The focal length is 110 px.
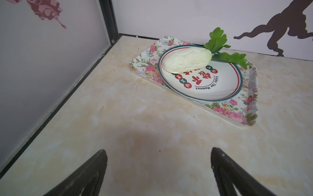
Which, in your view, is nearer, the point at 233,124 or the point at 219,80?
the point at 233,124

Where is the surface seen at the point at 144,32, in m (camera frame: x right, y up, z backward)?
(-0.051, 0.220, -0.426)

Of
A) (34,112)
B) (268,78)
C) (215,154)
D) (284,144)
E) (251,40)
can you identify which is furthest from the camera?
(251,40)

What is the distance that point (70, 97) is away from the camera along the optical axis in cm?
22.7

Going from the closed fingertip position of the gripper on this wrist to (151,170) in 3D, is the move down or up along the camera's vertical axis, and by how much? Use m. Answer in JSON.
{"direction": "down", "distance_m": 0.052}

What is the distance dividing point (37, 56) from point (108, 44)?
21.3 cm

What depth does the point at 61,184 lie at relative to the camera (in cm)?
5.9

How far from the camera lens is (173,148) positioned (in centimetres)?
17.5

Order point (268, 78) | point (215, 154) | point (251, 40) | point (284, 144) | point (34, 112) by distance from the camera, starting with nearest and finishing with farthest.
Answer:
point (215, 154) < point (284, 144) < point (34, 112) < point (268, 78) < point (251, 40)

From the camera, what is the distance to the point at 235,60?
27.7 centimetres

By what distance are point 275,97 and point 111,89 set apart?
0.376 m

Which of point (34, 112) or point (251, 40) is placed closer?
point (34, 112)

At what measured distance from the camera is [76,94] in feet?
0.759

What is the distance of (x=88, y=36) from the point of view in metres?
0.326

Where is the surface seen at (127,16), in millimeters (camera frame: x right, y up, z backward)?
(-110, 262, -398)

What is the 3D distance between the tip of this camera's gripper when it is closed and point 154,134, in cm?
9.3

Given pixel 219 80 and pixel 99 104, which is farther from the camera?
pixel 219 80

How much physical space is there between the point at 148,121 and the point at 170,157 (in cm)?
6.6

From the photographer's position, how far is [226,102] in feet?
0.763

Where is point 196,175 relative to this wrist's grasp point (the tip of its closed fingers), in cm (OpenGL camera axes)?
(5.4, -5.8, -5.9)

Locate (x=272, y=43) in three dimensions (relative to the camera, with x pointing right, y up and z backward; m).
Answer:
(0.390, 0.157, -0.371)

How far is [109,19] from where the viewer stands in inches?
14.80

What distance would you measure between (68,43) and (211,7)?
419 millimetres

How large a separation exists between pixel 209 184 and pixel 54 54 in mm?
378

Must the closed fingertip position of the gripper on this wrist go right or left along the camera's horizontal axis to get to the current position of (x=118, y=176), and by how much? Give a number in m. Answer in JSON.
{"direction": "left", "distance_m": 0.054}

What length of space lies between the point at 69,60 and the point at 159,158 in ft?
1.009

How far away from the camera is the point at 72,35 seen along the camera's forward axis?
28.0 centimetres
